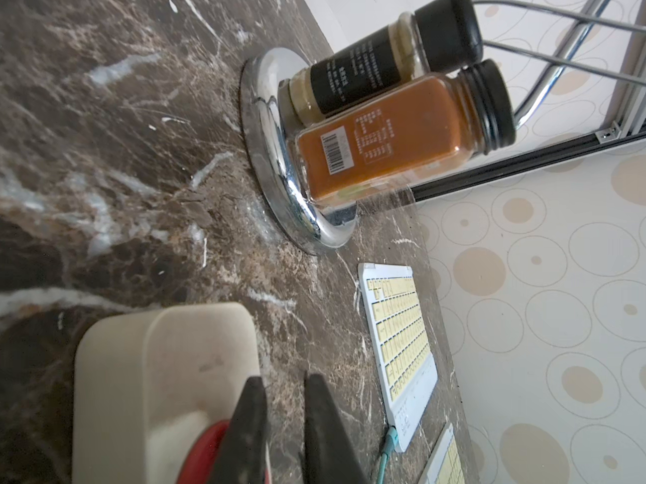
Should an alarm that triggers when the orange spice bottle at (414,133) is left of the gripper in the camera view stay silent? -> yes
Which direction, left or right, in the camera's frame, would you tell someone to slide the orange spice bottle at (414,133) so it sits level with the gripper side to side? -> left
